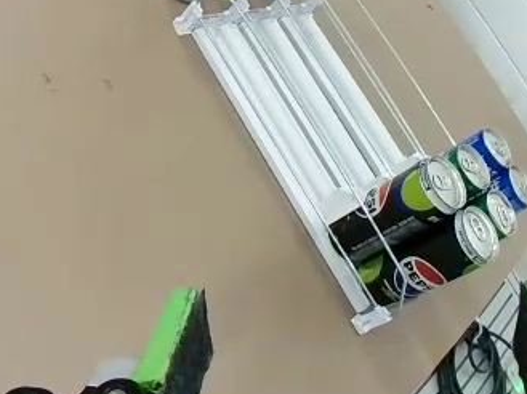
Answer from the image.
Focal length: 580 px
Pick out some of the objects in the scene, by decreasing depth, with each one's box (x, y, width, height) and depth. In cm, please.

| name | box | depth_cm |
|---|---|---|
| blue soda can | [465, 128, 48, 51] | 60.9 |
| black soda can | [328, 157, 140, 106] | 48.4 |
| black soda can | [357, 207, 143, 99] | 48.0 |

